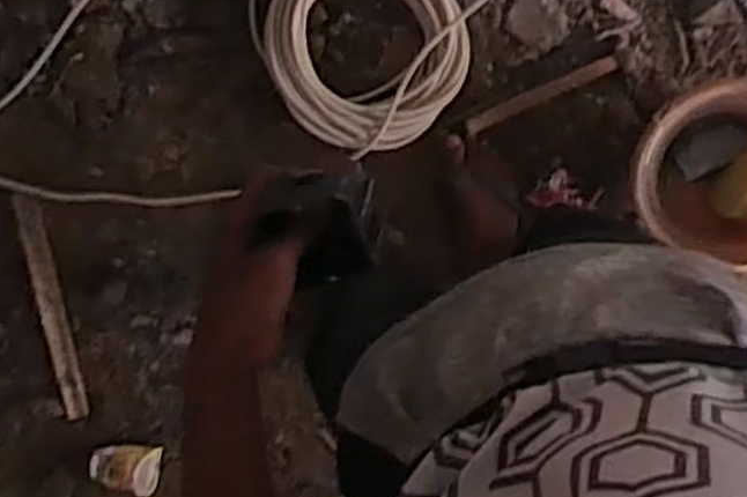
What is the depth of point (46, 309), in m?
1.349
